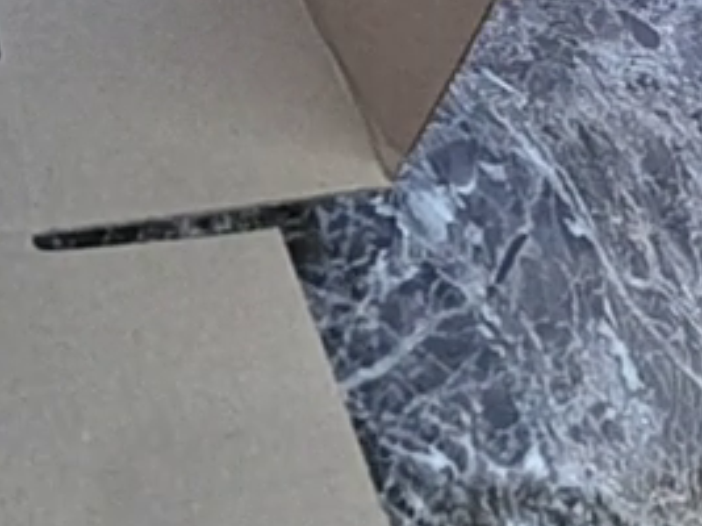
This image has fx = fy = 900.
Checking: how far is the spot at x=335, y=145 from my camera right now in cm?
16.2 centimeters.
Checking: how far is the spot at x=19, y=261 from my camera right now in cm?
12.2 centimeters.
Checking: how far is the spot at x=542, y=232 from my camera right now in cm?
18.7 centimeters.
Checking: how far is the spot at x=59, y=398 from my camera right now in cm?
11.5 centimeters.
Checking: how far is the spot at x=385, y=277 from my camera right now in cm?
15.9 centimeters.
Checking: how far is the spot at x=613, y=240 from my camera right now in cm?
19.9 centimeters.
